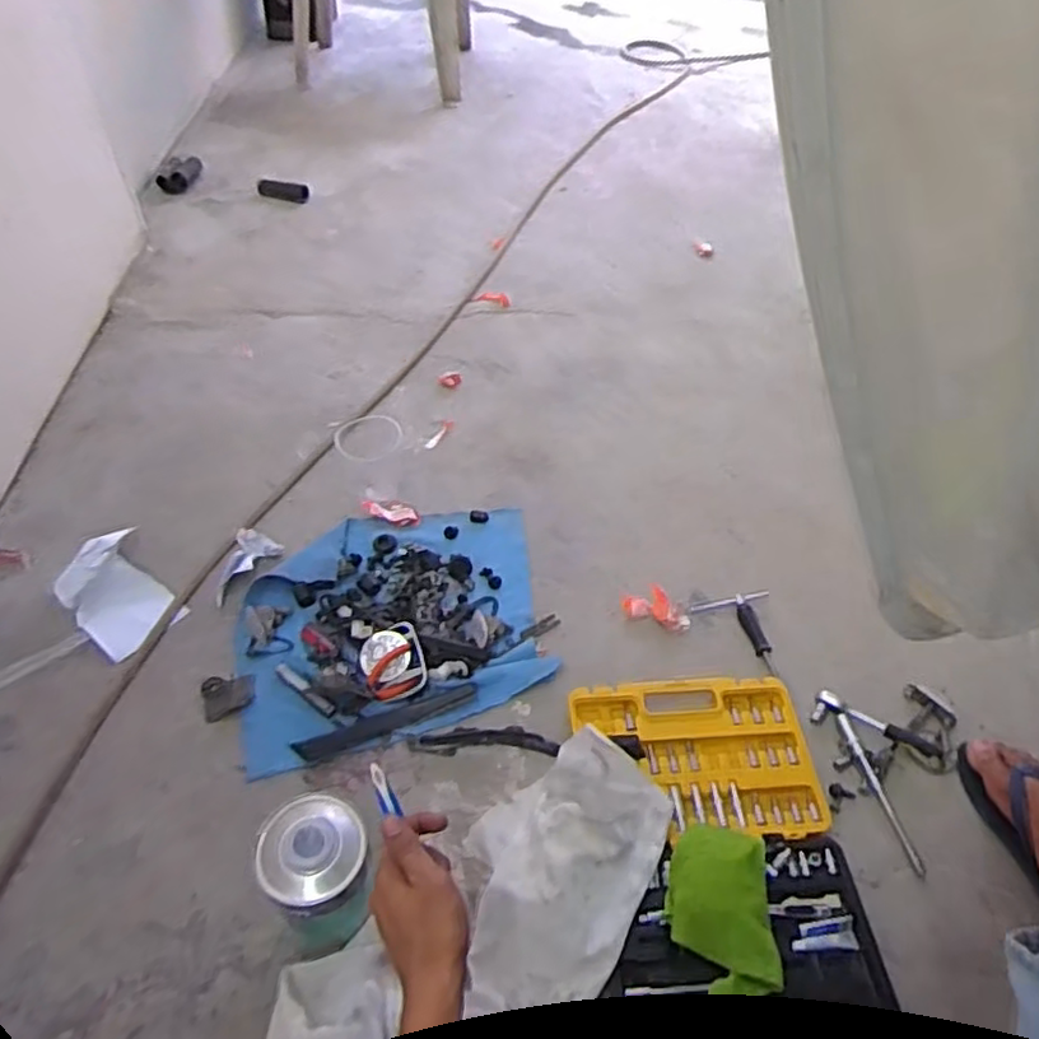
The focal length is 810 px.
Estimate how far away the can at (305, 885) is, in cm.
78.4
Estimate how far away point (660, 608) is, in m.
1.079
